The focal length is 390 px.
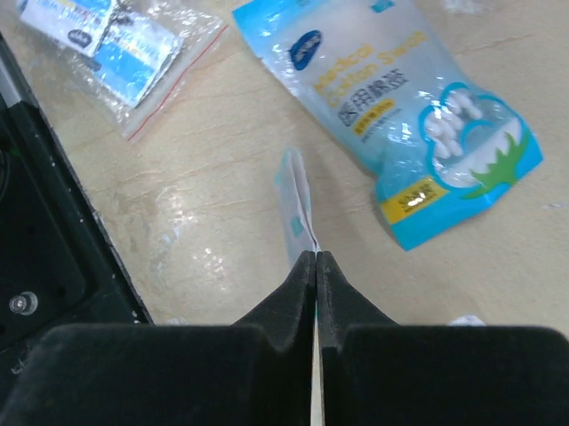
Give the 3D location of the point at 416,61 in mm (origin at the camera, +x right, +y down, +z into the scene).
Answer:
(71, -81, 202)

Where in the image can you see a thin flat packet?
(296, 200)

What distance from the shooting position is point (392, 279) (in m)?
0.20

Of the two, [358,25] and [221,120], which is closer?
[358,25]

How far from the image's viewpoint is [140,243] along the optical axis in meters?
0.23

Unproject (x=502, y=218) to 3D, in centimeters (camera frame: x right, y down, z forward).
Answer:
(11.8, 0.3, 19.8)

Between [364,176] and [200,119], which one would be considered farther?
[200,119]

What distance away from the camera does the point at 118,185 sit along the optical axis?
0.24m

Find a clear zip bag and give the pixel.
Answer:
(114, 44)

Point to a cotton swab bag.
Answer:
(407,115)

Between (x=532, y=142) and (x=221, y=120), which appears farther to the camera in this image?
(x=221, y=120)

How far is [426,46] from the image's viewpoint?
205 mm

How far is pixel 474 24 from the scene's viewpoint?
0.21 meters

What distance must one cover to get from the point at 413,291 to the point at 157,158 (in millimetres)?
167

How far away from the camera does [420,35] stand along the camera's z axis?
20.8 cm

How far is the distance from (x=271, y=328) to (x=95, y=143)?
21.6 cm

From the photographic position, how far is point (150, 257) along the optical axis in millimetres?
232

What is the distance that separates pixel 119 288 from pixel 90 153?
0.09 meters

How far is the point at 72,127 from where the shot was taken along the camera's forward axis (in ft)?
0.83

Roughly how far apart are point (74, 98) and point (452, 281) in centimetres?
25.2
